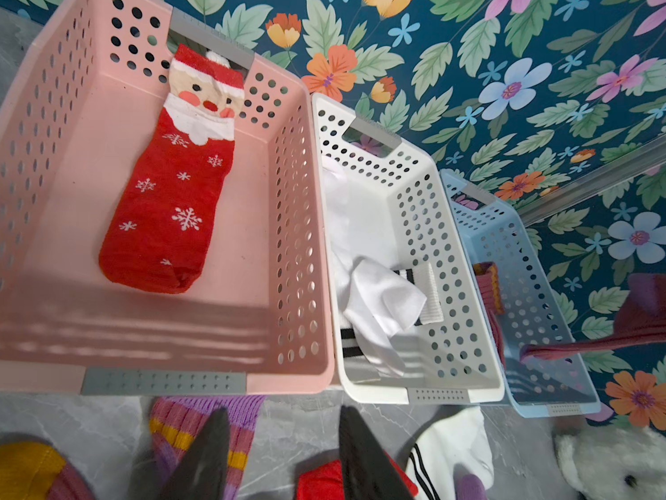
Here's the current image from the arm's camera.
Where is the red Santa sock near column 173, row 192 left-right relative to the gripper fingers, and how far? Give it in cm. About 11 cm left, I think.
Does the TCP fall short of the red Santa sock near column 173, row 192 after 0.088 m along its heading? Yes
